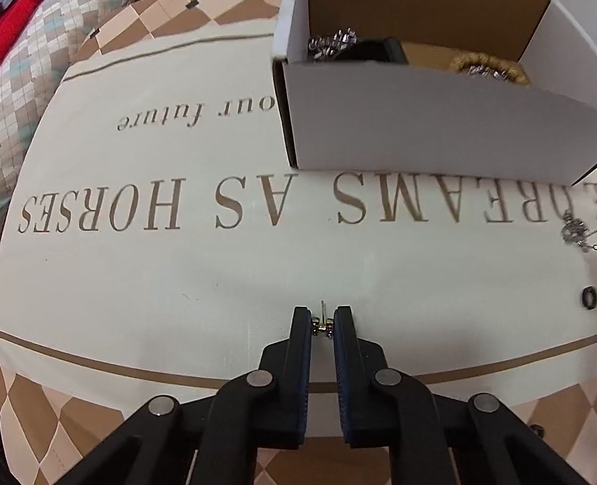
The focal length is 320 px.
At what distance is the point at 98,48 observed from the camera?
22.3 centimetres

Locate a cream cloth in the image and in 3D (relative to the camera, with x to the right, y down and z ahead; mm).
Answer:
(213, 285), at (-39, 20, 144)

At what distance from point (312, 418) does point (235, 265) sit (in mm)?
77

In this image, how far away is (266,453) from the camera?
118 mm

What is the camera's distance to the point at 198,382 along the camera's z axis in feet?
0.425

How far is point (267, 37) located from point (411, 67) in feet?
0.509

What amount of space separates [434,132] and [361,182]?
0.046 meters

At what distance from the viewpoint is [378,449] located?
11.5 centimetres

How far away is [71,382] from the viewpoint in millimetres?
130

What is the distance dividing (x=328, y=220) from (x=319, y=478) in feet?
0.396

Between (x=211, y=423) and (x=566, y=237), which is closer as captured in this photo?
(x=211, y=423)

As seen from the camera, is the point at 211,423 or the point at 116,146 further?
the point at 116,146

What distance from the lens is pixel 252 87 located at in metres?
0.182

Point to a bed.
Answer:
(31, 61)

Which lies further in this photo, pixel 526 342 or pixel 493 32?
pixel 493 32

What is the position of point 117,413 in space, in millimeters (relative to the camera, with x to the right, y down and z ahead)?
(-93, 86, 125)

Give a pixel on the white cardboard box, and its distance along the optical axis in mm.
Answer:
(421, 134), 123 mm

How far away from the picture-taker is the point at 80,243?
6.15 inches

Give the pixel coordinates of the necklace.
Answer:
(577,235)

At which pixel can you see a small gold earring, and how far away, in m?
(322,325), 0.133 m

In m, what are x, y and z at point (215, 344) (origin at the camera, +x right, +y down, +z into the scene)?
(-0.037, 0.046, 0.135)

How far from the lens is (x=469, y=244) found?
0.462ft

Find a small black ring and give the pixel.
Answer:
[590, 298]
